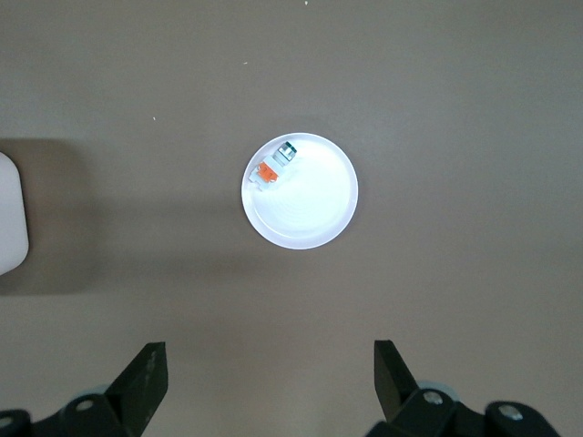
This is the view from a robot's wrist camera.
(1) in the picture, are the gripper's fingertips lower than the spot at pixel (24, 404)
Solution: No.
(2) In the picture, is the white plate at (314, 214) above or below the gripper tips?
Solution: Above.
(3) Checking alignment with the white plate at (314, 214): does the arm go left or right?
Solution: Right.
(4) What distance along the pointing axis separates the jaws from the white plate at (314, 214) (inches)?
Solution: ~16.6in.
